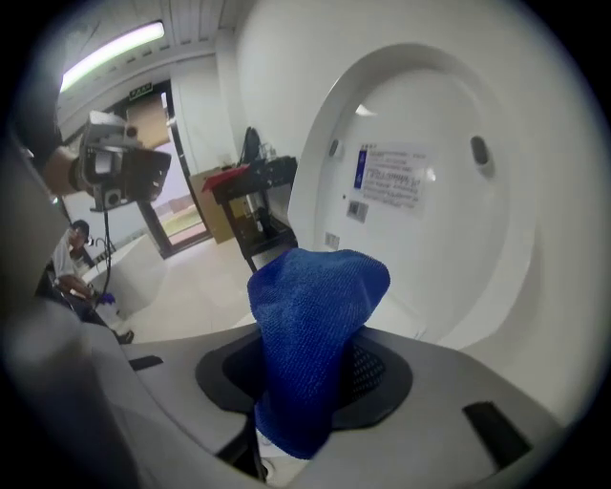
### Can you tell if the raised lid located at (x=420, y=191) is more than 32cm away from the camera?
No

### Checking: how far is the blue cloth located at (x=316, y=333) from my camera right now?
Around 7.2cm

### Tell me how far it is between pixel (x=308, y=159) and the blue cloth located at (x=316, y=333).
Around 35.3cm

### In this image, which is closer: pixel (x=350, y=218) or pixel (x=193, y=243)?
Pixel (x=350, y=218)

